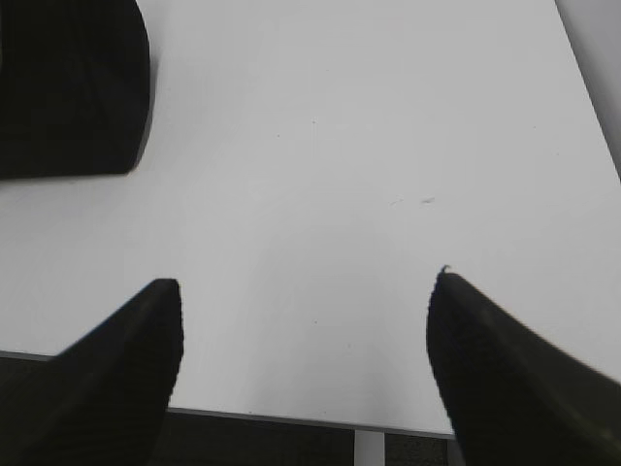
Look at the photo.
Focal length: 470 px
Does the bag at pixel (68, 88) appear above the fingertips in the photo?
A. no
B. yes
B. yes
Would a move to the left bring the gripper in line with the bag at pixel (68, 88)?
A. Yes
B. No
A. Yes
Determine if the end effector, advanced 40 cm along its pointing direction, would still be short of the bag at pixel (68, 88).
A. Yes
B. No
B. No
